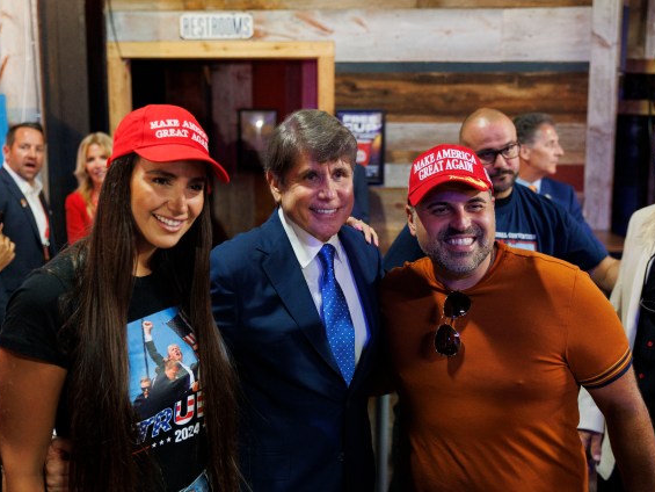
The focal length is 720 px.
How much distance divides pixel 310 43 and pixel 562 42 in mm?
1723

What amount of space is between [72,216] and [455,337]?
339 centimetres

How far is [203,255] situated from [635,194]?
4.45m

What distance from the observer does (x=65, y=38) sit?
484 cm

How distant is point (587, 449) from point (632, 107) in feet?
11.2

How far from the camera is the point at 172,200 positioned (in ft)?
4.80

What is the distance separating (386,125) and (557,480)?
3.69 metres

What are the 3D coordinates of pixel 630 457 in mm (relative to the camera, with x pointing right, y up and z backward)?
(716, -500, -1712)

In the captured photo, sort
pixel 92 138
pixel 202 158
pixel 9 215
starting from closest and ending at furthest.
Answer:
pixel 202 158 < pixel 9 215 < pixel 92 138

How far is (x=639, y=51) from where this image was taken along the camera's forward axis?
16.9 ft

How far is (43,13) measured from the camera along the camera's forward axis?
15.5 feet

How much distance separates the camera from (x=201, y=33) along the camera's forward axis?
5.08 metres

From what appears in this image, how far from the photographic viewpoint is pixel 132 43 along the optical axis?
5123 mm

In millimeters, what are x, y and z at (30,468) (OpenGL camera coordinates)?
(-557, -417, -1354)

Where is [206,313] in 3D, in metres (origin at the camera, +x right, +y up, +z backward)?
(-0.26, -0.15, -1.58)

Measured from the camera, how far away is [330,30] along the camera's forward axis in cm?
502

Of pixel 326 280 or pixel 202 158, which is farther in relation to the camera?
pixel 326 280

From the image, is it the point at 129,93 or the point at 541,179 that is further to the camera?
the point at 129,93

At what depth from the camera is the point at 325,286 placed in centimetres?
190

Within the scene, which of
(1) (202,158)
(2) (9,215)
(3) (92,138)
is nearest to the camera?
(1) (202,158)

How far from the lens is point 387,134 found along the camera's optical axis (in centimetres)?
511

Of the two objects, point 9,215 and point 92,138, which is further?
point 92,138

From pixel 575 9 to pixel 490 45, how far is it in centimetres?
60
